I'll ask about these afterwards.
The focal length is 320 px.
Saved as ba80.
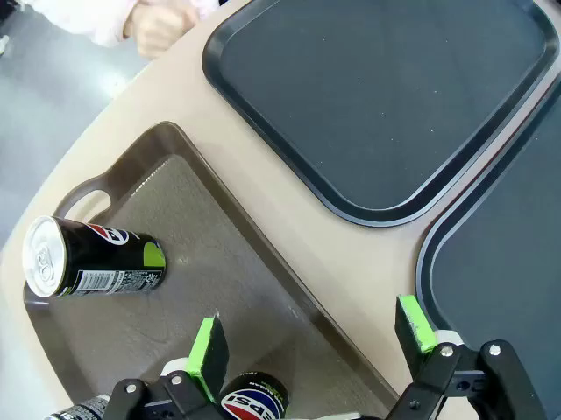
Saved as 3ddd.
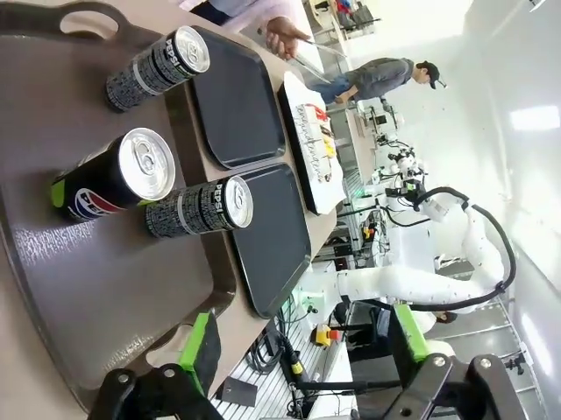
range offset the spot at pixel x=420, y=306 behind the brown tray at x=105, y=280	79 centimeters
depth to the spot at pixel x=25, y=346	18 centimeters
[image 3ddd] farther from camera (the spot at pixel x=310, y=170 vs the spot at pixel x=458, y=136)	the spot at pixel x=458, y=136
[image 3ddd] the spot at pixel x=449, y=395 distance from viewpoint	8 centimeters
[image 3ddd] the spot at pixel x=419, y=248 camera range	281 centimeters
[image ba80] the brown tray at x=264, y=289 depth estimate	25 centimeters
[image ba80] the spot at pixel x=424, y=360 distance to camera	10 centimeters
